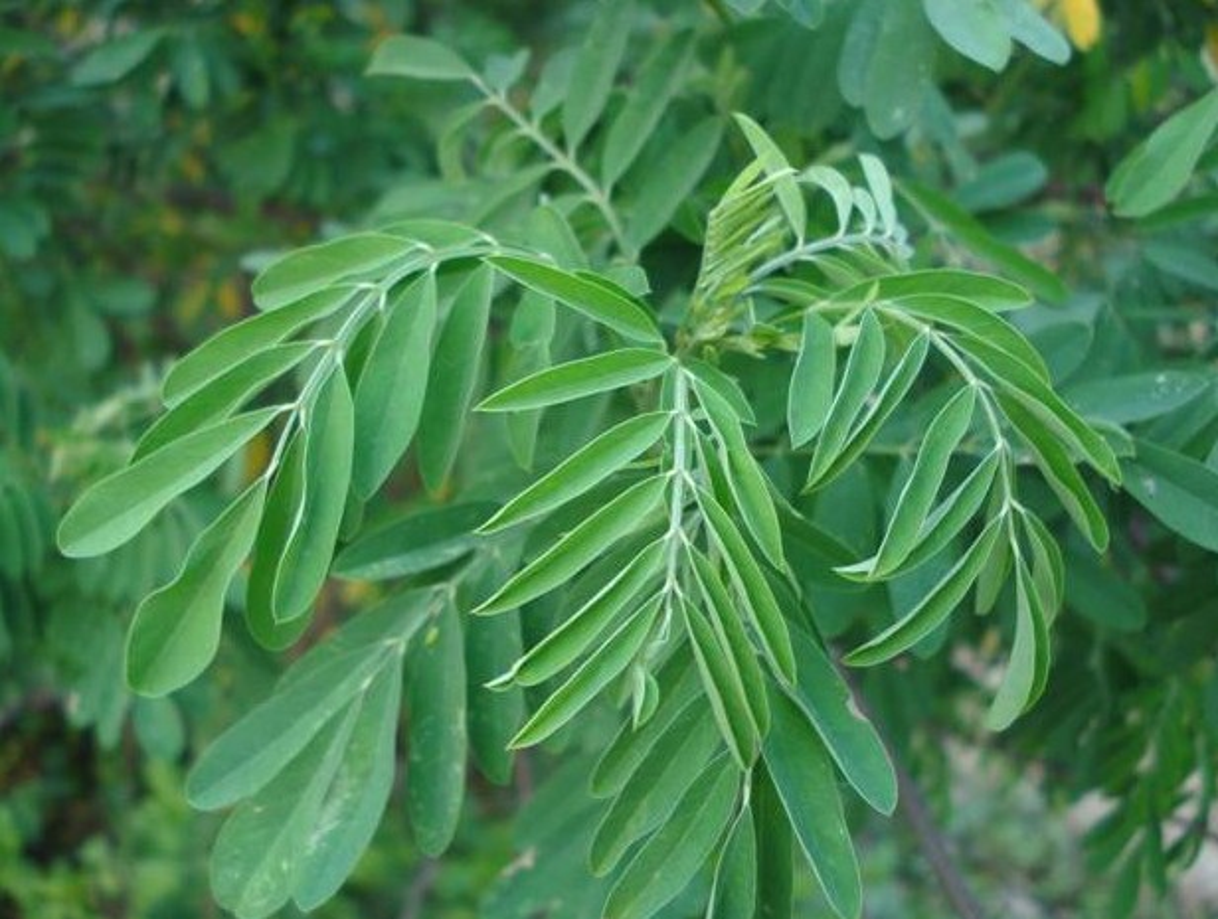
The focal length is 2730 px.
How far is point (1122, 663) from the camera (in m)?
0.479
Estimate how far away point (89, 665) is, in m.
0.499
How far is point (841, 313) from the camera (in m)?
0.364
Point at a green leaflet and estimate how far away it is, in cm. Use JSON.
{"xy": [437, 732], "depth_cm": 38.5}
